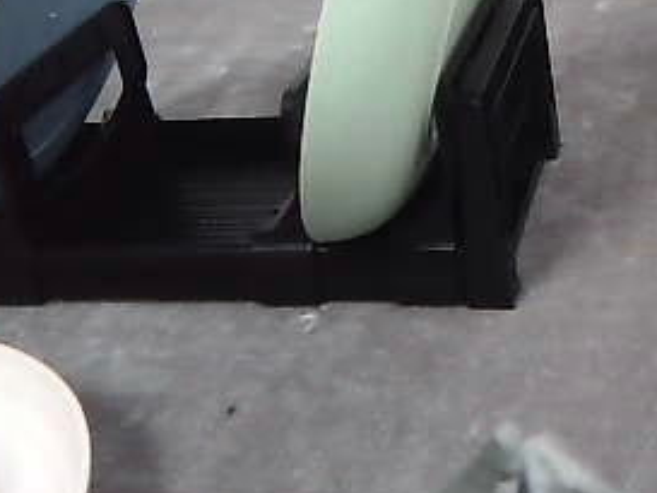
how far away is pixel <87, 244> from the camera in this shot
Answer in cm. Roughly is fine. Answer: 42 cm
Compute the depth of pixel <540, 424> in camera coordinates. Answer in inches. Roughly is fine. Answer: 12 in
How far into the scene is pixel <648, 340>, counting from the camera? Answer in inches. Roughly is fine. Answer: 13 in
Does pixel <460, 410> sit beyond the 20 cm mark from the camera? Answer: yes
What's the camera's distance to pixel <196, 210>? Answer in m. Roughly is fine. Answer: 0.46 m
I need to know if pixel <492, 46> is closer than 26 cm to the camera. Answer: no
